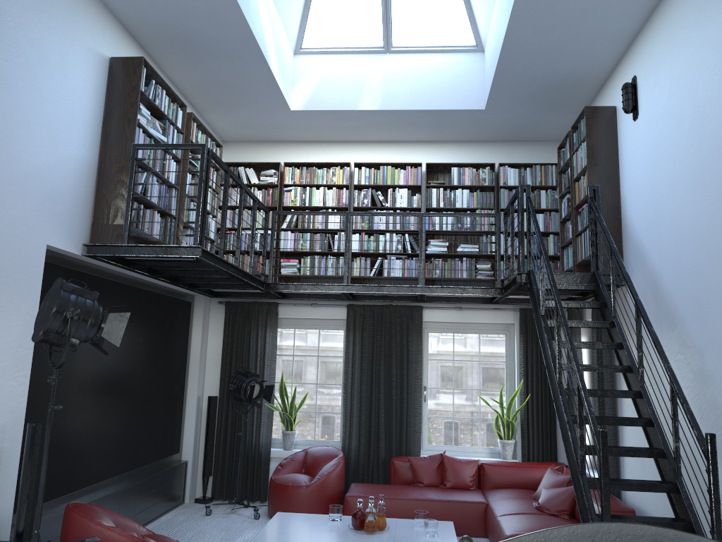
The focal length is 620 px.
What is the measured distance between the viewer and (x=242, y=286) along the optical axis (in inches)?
277

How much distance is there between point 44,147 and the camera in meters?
4.39

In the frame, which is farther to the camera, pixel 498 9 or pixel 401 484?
pixel 401 484

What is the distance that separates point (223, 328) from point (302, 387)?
1.23 m

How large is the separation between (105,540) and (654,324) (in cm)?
419

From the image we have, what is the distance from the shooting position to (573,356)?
13.2 ft

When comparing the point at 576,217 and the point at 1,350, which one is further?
the point at 576,217

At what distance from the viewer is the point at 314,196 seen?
7.86 meters

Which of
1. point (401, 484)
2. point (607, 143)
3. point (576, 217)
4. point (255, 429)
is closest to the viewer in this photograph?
point (607, 143)

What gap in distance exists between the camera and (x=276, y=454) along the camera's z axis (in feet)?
24.7

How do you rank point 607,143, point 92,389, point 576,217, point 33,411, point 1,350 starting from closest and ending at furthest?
point 1,350
point 33,411
point 92,389
point 607,143
point 576,217

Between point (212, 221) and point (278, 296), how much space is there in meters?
1.21

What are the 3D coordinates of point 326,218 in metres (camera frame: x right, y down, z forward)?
(-0.44, -0.34, 7.80)

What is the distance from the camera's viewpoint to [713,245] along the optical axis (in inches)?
155

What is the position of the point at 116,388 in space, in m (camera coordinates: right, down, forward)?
(-2.25, 1.31, 5.75)

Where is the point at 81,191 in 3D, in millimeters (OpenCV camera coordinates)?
(-2184, -424, 4880)

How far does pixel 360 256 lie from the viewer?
767cm

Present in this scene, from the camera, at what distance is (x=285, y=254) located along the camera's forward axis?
7941 mm

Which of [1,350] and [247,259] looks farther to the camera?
[247,259]

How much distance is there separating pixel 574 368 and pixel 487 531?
9.63 ft

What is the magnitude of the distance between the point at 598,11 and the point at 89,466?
5665 mm

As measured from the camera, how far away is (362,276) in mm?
7589

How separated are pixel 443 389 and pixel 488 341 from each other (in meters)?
0.81
